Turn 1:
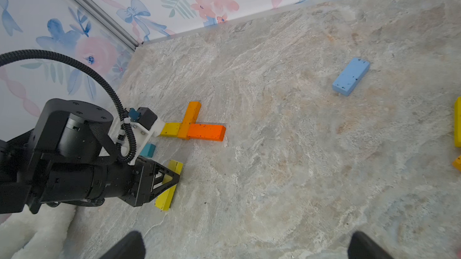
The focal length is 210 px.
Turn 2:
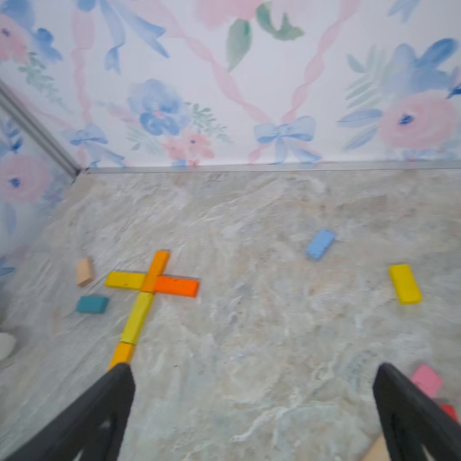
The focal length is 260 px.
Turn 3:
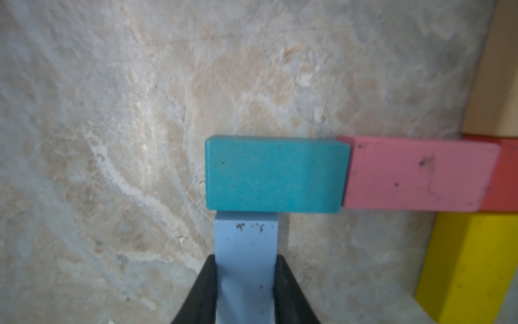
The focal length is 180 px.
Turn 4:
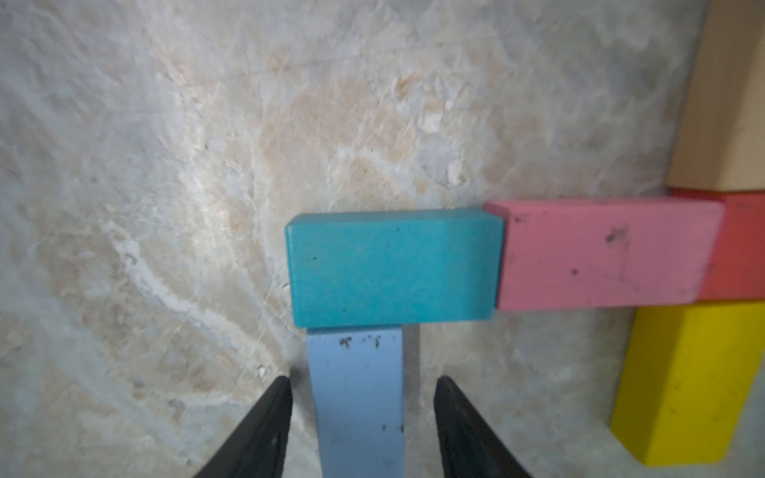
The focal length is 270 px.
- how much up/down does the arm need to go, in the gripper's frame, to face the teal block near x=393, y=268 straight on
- Up: 4.7 centimeters.
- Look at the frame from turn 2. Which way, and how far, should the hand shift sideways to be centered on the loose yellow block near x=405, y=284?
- Right: 24.8 centimeters.
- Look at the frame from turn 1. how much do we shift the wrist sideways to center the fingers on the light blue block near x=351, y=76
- Right: 17.2 centimeters.
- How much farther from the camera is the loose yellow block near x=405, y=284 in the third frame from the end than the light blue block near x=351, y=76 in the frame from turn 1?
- 7.4 centimeters.
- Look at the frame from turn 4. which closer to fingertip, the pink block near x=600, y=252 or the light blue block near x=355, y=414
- The light blue block.
